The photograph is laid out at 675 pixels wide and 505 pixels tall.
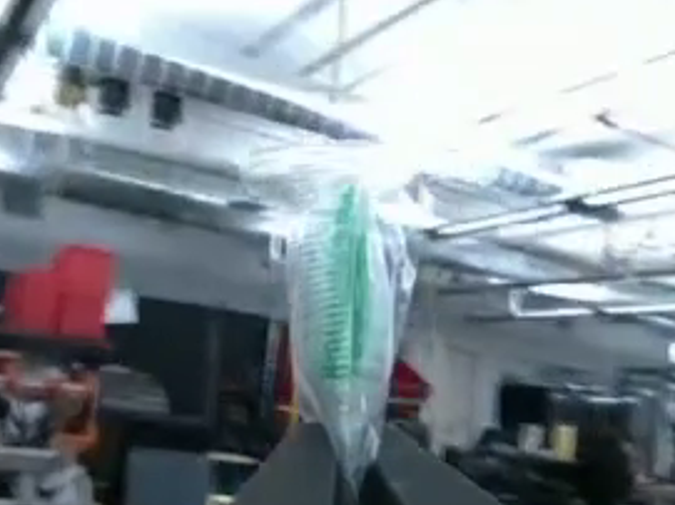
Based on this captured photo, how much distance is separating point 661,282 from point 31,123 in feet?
12.679

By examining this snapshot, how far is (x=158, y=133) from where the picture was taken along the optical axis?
15.181 feet

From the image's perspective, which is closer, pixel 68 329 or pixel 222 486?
pixel 68 329

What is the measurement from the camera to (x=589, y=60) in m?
3.899

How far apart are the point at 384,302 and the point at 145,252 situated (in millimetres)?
4897

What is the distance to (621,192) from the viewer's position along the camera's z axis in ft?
15.487

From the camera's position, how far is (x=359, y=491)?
0.088 m

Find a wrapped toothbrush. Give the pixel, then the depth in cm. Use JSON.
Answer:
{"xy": [339, 267], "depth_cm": 10.5}

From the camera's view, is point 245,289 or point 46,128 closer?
point 46,128

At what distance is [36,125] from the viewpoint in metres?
4.400

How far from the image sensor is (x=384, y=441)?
0.095 m

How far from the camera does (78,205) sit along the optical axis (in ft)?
15.609

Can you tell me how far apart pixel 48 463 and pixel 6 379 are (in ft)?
0.779

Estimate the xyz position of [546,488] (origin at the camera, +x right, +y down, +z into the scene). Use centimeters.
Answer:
(79.3, 91.0, 309.2)

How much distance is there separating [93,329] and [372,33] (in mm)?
2359

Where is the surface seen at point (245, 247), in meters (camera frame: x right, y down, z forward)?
(-0.601, -0.027, 5.108)

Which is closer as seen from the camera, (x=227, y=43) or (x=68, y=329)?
(x=68, y=329)

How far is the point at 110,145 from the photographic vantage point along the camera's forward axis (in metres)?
4.564
